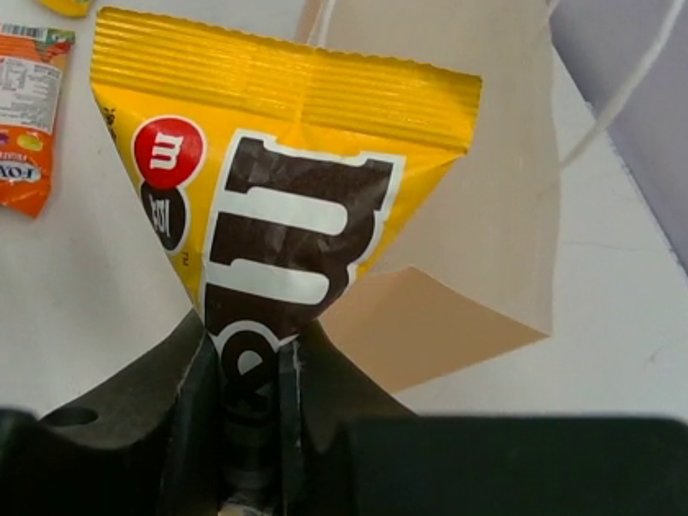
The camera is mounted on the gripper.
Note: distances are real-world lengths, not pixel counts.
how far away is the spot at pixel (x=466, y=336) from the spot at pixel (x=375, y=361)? Roughly 3.0 in
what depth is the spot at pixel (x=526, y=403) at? Roughly 20.3 in
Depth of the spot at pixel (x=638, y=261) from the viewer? Roughly 22.7 in
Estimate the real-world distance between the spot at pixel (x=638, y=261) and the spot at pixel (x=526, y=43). Roughly 13.6 in
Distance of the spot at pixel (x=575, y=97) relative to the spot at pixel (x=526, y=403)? Roughly 11.6 in
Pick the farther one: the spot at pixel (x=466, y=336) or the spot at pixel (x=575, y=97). The spot at pixel (x=575, y=97)
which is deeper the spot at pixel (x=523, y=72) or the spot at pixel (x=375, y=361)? The spot at pixel (x=375, y=361)
